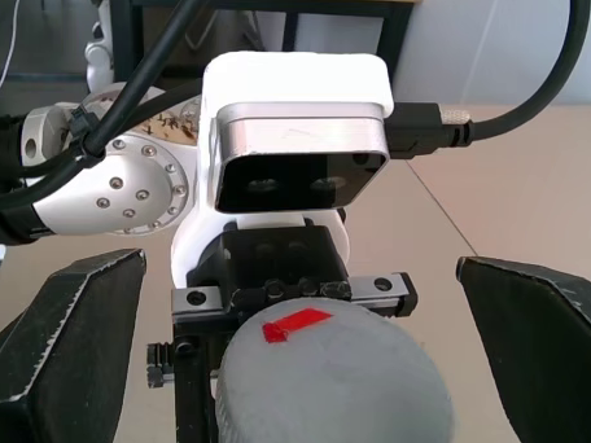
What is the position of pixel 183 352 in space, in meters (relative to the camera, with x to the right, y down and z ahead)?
(-0.029, 0.034, 0.133)

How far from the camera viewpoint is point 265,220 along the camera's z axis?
0.162 meters

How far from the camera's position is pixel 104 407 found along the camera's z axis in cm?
7.7

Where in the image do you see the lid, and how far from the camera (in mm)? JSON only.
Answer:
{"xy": [333, 393], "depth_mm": 95}

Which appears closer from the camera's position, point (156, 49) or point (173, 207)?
point (156, 49)

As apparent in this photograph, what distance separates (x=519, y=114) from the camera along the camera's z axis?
159 millimetres

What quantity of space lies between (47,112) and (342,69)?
0.148 m

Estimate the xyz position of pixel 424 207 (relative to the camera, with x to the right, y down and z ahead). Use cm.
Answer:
(12.8, -1.4, 52.3)

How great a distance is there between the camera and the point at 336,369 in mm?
100

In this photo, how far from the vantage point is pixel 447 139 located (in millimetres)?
142

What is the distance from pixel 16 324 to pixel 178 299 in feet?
0.245

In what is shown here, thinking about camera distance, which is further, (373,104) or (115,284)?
(373,104)

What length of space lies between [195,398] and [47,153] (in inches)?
5.44

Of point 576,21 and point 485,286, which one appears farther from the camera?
point 576,21

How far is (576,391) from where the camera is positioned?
0.073 meters

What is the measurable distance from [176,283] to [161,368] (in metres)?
0.043

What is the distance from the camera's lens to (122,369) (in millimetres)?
88

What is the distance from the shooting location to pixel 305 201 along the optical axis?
0.140 m
